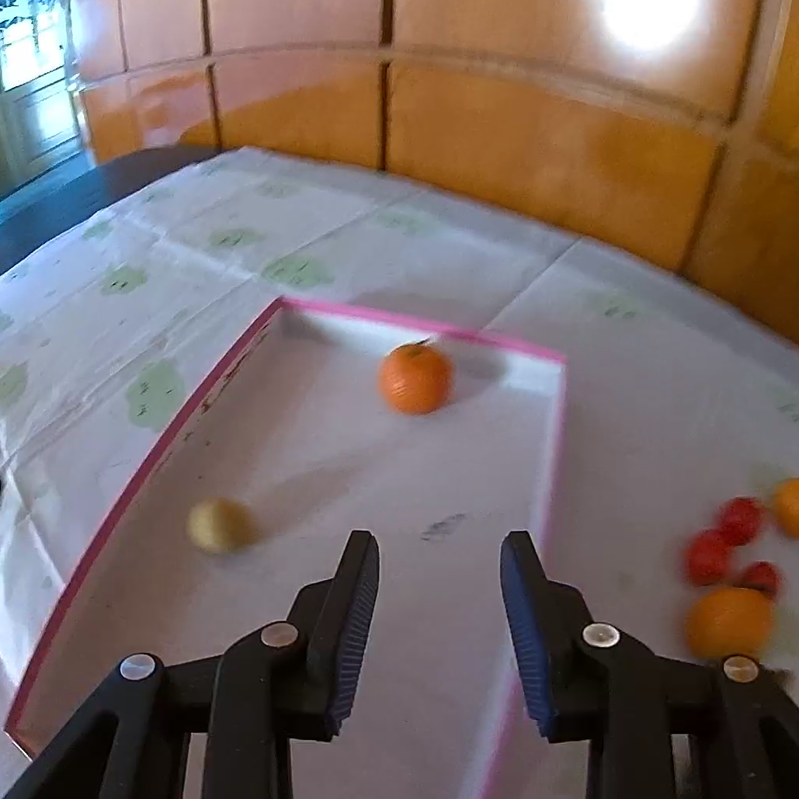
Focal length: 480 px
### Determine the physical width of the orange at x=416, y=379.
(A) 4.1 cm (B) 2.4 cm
A

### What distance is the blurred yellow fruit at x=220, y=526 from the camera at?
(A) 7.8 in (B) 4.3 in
A

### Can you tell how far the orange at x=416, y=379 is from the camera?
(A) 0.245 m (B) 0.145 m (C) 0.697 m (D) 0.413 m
A

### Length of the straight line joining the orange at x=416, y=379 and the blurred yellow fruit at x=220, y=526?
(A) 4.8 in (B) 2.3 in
A

